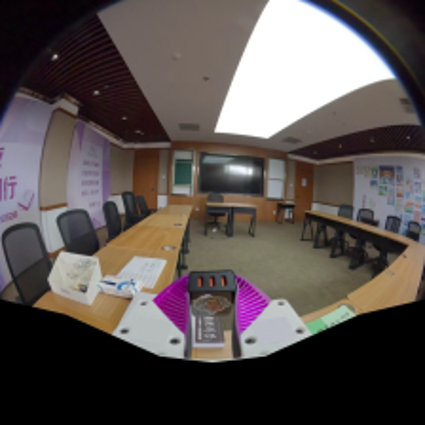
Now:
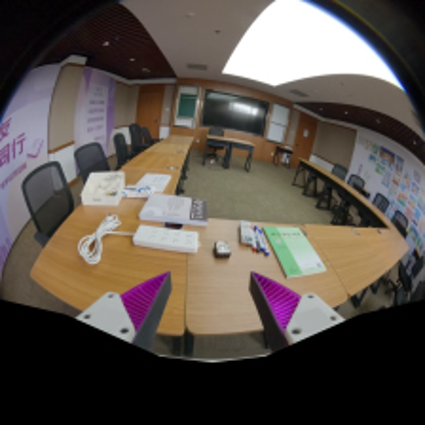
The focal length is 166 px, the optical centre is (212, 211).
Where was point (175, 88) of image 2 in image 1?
[170, 153]
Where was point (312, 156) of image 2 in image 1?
[314, 204]
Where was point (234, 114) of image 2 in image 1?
[230, 177]
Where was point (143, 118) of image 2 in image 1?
[139, 186]
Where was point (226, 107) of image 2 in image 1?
[222, 170]
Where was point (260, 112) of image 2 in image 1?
[257, 171]
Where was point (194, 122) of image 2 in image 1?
[192, 189]
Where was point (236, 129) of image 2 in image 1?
[234, 193]
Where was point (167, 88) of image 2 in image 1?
[162, 153]
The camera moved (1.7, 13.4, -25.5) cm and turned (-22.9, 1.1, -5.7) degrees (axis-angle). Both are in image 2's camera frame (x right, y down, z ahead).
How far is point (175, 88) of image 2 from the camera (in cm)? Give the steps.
In image 1: (170, 153)
Lens distortion: too large to triangulate
Estimated depth ≈ 436.6 cm
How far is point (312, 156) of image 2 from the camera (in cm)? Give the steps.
In image 1: (314, 204)
Lens distortion: too large to triangulate
Estimated depth ≈ 615.4 cm
